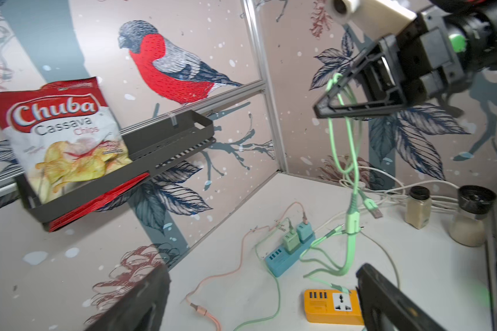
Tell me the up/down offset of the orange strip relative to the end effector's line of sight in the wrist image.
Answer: down: 35.7 centimeters
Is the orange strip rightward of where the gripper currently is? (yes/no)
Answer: yes
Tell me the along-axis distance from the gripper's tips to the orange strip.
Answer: 18.2 centimeters
